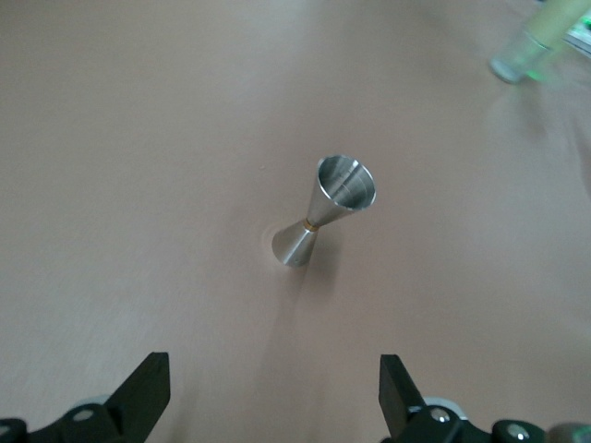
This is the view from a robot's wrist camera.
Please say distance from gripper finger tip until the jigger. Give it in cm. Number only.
16
